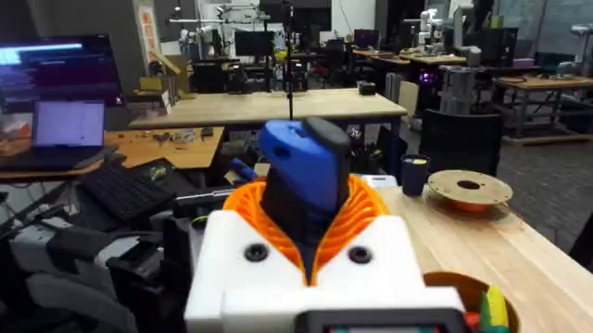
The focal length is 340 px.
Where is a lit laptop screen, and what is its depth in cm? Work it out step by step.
Location: (69, 125)
Edges: (33, 124), (103, 124)
Apparent size = 103 - 33 = 70 px
True size ≈ 37.9 cm
Depth = focal length * true size / apparent size = 340 * 37.9 / 70 = 184.1 cm
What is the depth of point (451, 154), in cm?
204.3
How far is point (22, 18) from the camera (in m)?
3.040
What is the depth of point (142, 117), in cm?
265.6
